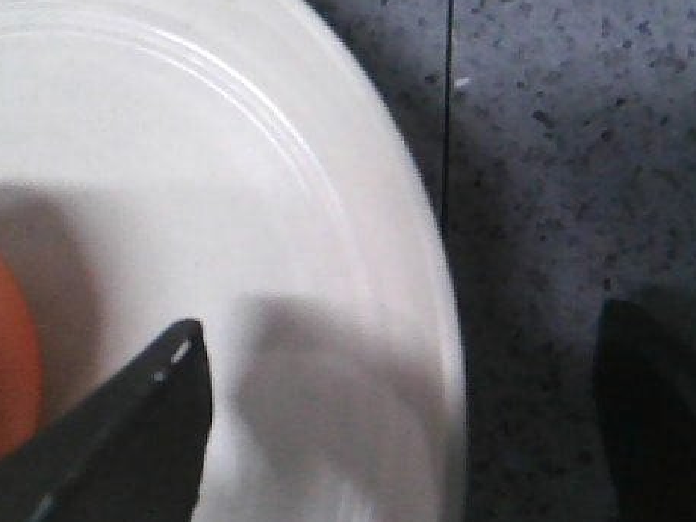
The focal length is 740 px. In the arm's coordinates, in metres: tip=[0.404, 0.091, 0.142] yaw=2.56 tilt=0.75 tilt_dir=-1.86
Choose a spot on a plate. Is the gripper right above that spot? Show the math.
Plate: pixel (170, 149)
Spot straight below the gripper: (410, 365)
Gap right in the image ≈ -0.050 m
Gap up in the image ≈ 0.045 m
Image right, in the arm's axes = (cos(yaw), sin(yaw)) = (cos(2.56), sin(2.56)) = (-0.836, 0.549)
Image up, in the arm's axes = (-sin(yaw), cos(yaw)) = (-0.549, -0.836)
Move = gap right * image right + gap up * image up = -0.050 * (-0.836, 0.549) + 0.045 * (-0.549, -0.836) = (0.017, -0.065) m
New position = tip + move = (0.404, 0.091) + (0.017, -0.065) = (0.421, 0.026) m
Length of the move = sqrt(0.017^2 + (-0.065)^2) = 0.067 m
Lined up (within 0.02 m)? 0.067 >= 0.02, so no
